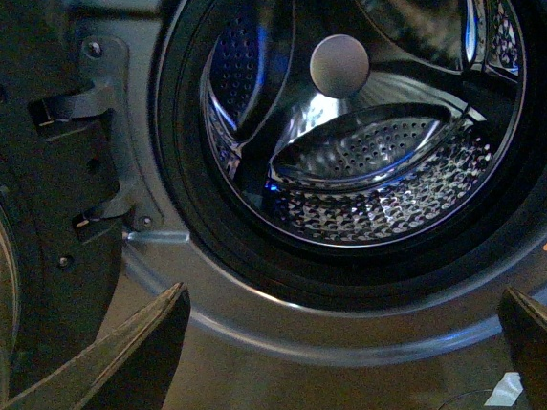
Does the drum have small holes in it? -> Yes, it does
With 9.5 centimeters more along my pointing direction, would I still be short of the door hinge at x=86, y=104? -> yes
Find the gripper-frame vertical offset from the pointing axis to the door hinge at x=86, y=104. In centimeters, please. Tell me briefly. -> Roughly 0.9 centimeters up.
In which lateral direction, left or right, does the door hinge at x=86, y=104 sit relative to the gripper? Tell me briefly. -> Going by the photo, left.
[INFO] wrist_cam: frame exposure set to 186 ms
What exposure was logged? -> 186 ms
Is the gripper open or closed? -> Open
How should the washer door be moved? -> Gently swing it on its hinge
